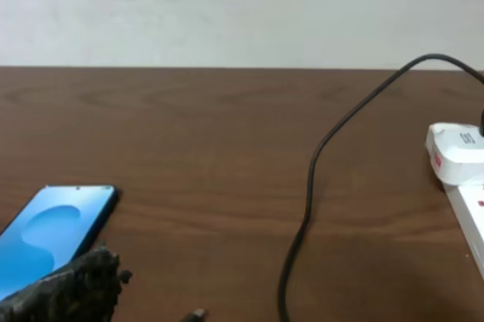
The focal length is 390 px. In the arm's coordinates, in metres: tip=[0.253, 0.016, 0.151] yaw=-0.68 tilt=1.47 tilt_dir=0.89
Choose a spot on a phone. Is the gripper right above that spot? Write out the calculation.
Phone: pixel (50, 235)
Going straight down, the gripper lands: below the picture
Error right in the picture ≈ -0.200 m
Error up in the picture ≈ 0.163 m
Picture right, in the arm's axes = (cos(yaw), sin(yaw)) = (cos(-0.68), sin(-0.68)) = (0.778, -0.629)
Picture up, in the arm's axes = (-sin(yaw), cos(yaw)) = (0.629, 0.778)
Move = error right * picture right + error up * picture up = -0.200 * (0.778, -0.629) + 0.163 * (0.629, 0.778) = (-0.053, 0.253) m
Target = tip + move = (0.253, 0.016) + (-0.053, 0.253) = (0.200, 0.269) m
Length of the move = sqrt((-0.053)^2 + 0.253^2) = 0.258 m
Lined up (within 0.02 m)? 0.258 >= 0.02, so no
